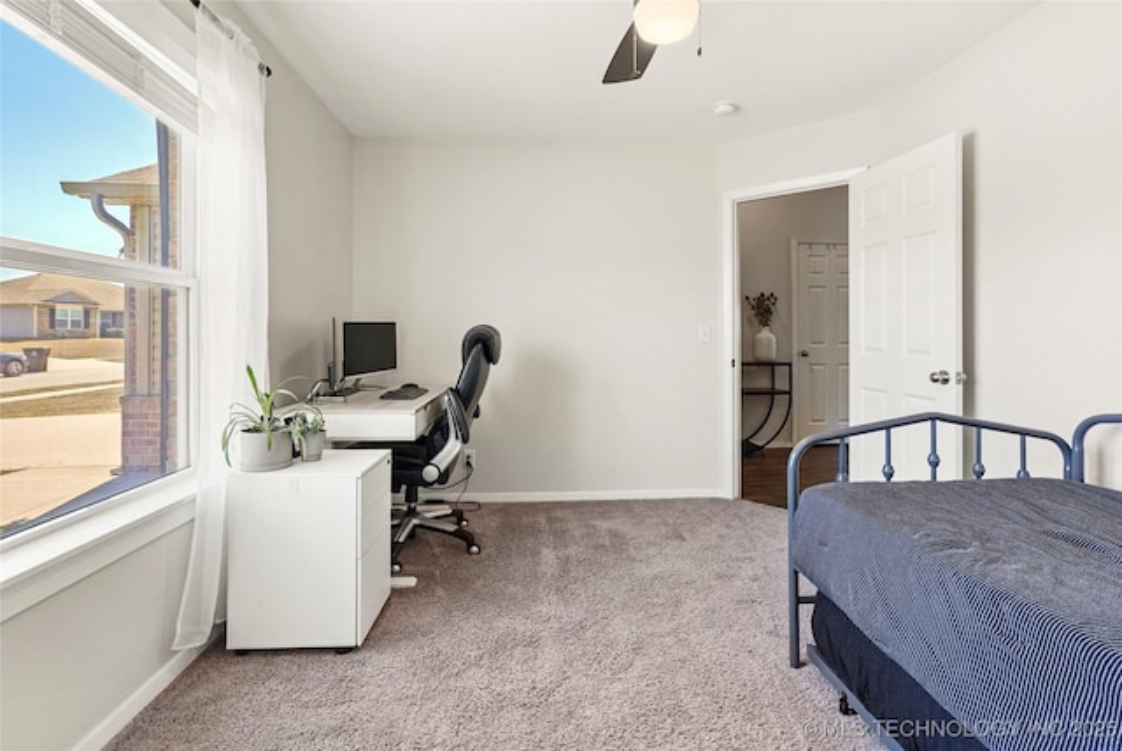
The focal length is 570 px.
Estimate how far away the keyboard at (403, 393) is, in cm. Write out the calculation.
Endpoints: (383, 393), (427, 392)
Physical span: about 23.0 cm
Apparent span = sqrt((427 - 383)^2 + (393 - 392)^2) = 44 px
Depth = focal length * physical span / apparent span = 570 * 23.0 / 44 = 298.0 cm
